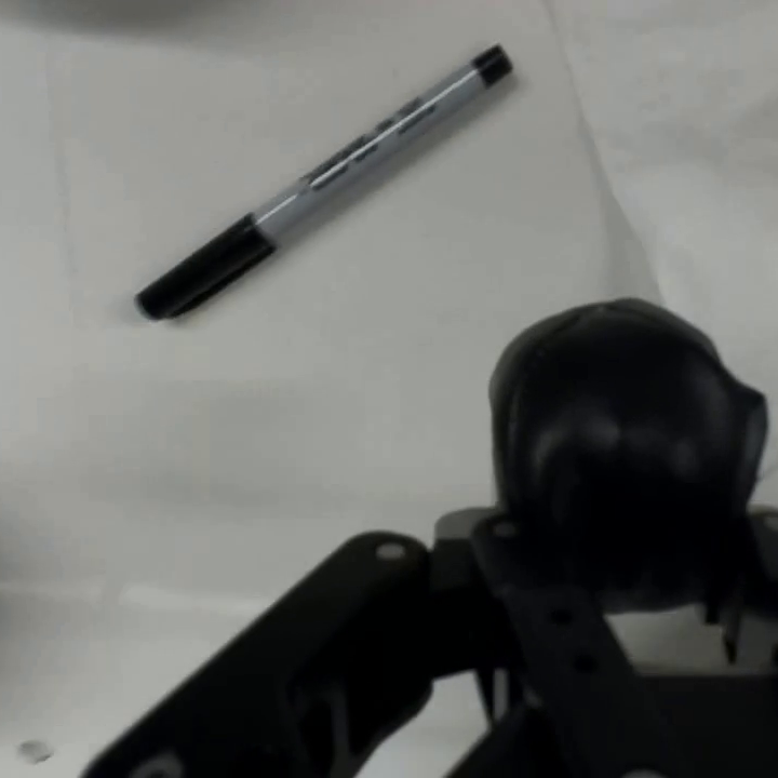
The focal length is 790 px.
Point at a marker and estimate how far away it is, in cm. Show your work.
Position in the image: (238, 250)
Edge pixels: (147, 316), (505, 54)
Apparent size = sqrt((505 - 147)**2 + (316 - 54)**2) = 444 px
Physical size ~ 13.9 cm
Distance from the camera = focal length * physical size / apparent size = 790 * 13.9 / 444 = 24.7 cm
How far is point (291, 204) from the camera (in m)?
0.25
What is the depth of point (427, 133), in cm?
24.1
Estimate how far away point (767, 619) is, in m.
0.11
